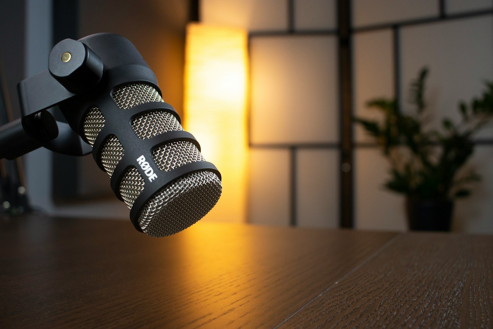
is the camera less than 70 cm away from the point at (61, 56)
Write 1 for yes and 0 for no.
1
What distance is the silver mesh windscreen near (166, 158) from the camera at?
34.4 cm.
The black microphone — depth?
34.4 cm.
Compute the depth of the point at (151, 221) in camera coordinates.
34.4 cm.
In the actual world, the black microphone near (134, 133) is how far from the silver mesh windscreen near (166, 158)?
2.5 cm.
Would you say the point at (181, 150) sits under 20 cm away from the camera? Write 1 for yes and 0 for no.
0
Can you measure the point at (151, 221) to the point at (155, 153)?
4.2 cm.
